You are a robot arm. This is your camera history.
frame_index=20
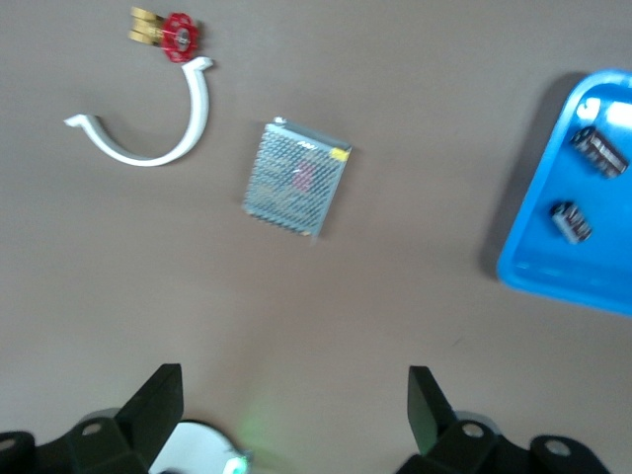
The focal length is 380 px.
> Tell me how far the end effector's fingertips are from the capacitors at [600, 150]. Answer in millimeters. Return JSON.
{"value_mm": 445}
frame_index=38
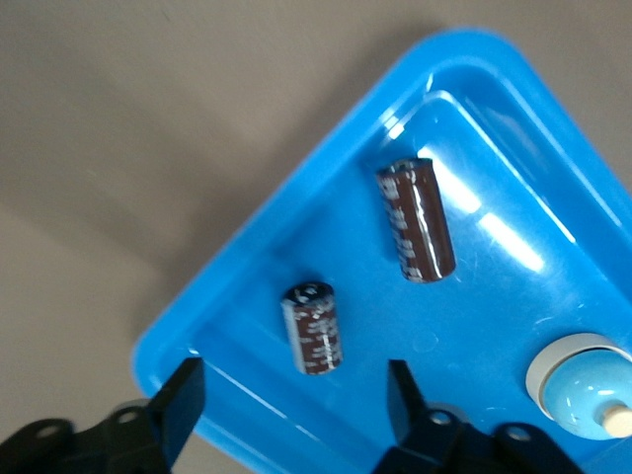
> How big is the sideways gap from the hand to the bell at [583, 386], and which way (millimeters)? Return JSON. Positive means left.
{"left_mm": -167}
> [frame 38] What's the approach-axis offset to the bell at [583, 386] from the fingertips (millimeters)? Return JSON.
{"value_mm": 59}
